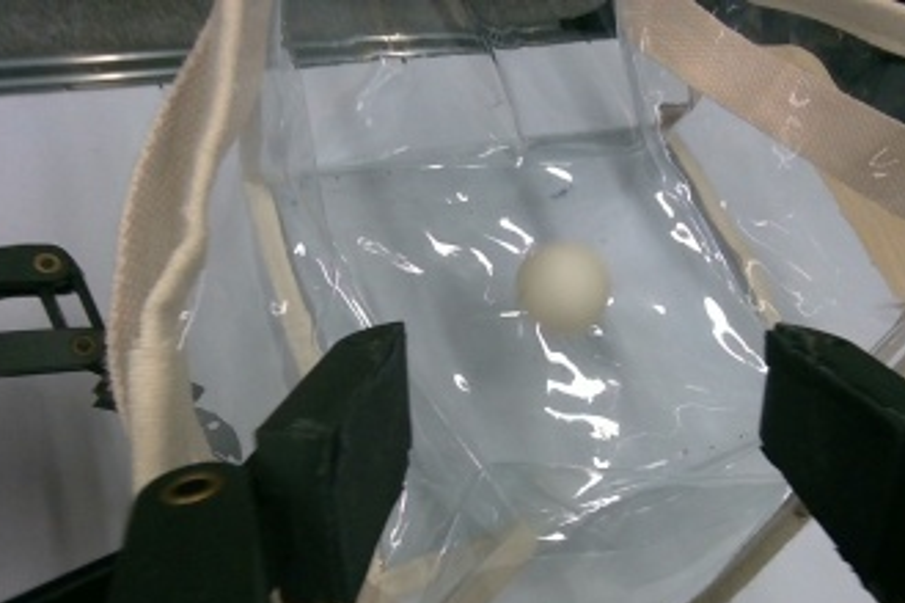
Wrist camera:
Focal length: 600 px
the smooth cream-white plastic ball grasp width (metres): 0.049
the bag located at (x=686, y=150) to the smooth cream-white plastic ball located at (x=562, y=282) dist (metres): 0.129
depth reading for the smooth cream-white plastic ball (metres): 0.316
